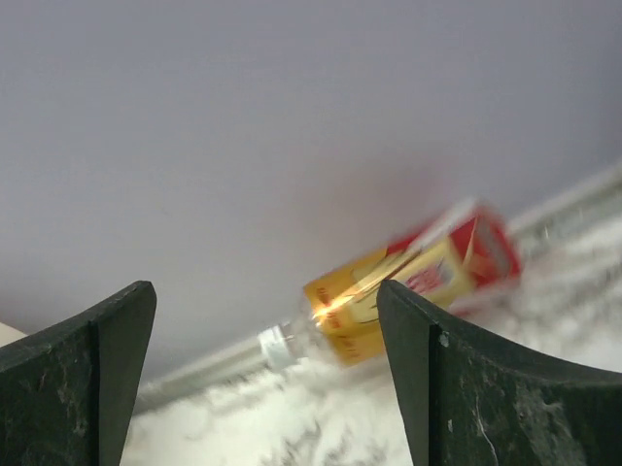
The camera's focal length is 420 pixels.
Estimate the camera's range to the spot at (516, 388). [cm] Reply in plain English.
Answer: 6.5 cm, roughly.
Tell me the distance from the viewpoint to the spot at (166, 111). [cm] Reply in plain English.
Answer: Its depth is about 25.8 cm.
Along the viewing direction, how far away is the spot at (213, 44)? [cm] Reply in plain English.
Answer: About 23.7 cm.
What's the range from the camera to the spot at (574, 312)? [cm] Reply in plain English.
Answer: 29.5 cm or so.
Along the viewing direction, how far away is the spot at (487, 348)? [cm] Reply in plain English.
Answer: Somewhere near 8.6 cm.
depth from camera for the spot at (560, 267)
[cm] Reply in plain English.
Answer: It's 32.0 cm away.
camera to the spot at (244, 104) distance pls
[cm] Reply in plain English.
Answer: That's 26.4 cm.
